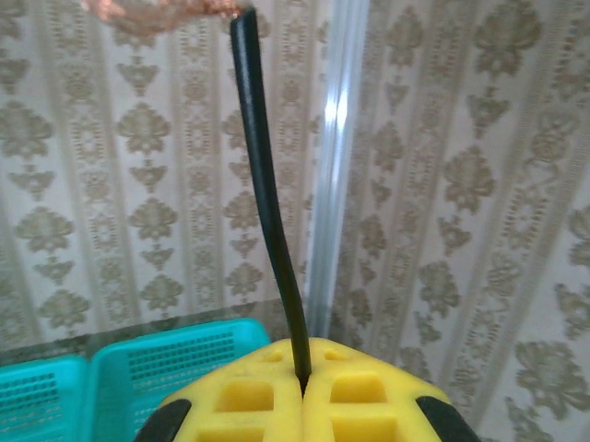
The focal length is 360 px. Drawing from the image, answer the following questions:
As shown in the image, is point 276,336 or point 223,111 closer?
point 223,111

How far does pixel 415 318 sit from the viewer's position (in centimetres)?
47.4

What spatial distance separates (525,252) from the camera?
0.322 m

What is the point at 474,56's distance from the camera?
0.350m

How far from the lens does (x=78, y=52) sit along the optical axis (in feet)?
1.397

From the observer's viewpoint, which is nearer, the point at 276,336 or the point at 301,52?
the point at 301,52

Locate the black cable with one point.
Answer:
(267, 184)

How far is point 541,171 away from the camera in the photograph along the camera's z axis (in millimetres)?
301

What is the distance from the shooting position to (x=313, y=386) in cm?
6.8

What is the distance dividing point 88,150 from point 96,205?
0.079m

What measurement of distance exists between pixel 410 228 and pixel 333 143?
20.2 cm

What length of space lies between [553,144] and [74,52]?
513 mm

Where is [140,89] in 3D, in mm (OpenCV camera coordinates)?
(-205, -171, 467)

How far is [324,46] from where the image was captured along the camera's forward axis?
1.753 ft

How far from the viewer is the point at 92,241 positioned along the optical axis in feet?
1.712

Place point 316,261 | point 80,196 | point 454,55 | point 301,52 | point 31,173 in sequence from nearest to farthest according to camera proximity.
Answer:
point 454,55, point 31,173, point 80,196, point 301,52, point 316,261

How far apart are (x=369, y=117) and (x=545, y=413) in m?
0.399

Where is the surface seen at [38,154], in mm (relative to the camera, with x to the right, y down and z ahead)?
(-330, -85, 452)
